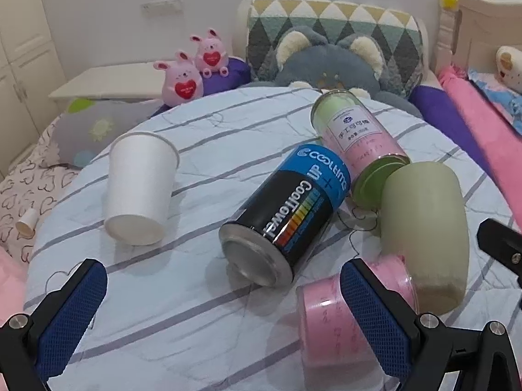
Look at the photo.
Query: From the camera's perspective, is 'to the left of the pink cup at (333,330)' a wrong description of where the white paper cup at (141,192) is?
Result: no
Query: Is the white paper cup at (141,192) closest to the left or right edge of the photo?
Result: left
Query: When rendering a z-buffer whose values increase with distance from the camera, which has the smaller value, the white paper cup at (141,192) or the pink cup at (333,330)?
Result: the pink cup
